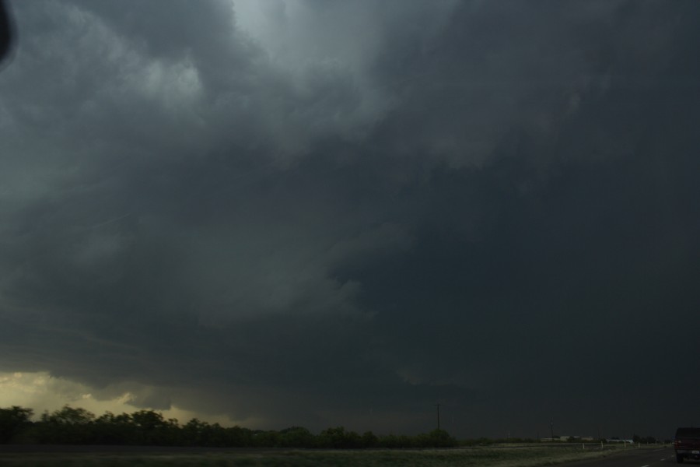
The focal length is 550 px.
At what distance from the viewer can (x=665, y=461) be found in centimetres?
4738

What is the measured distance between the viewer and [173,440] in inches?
2375

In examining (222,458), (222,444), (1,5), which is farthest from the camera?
(222,444)

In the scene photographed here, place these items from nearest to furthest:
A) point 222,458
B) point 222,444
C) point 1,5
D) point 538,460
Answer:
point 1,5, point 222,458, point 538,460, point 222,444

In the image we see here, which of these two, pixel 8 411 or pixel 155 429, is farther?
pixel 155 429

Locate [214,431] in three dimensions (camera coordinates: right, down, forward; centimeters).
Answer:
(-1654, 2412, 6750)

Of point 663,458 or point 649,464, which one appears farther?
point 663,458

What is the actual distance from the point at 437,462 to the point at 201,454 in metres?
21.0

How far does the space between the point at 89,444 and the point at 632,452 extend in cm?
7142

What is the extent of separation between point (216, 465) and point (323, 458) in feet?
43.3

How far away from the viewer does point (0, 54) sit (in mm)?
7770

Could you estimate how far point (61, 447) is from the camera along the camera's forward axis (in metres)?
39.9

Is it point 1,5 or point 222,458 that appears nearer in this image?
point 1,5

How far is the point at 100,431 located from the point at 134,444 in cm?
426

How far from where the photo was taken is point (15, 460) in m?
22.7

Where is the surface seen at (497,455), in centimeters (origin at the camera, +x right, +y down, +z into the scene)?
(1743, 2625, 6550)

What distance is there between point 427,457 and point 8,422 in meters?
35.7

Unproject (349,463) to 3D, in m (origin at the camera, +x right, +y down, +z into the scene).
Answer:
(-0.03, 16.66, 40.16)

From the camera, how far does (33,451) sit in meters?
32.2

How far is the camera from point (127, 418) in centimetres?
5722

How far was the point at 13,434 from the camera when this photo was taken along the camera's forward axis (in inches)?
1711

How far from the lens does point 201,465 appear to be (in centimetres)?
2784

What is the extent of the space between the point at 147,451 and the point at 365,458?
17.1 m
